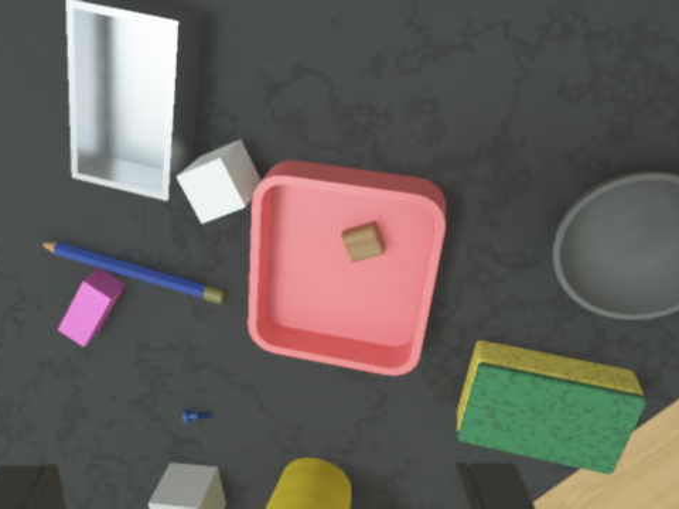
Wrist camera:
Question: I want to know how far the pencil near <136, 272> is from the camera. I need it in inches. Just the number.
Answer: 15.9

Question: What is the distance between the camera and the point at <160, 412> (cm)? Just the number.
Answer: 47.4

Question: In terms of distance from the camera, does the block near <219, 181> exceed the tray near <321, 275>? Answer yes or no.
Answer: No.

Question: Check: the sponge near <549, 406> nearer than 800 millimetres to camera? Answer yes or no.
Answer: Yes.

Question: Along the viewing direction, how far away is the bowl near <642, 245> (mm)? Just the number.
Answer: 345

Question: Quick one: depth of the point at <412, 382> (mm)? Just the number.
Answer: 419

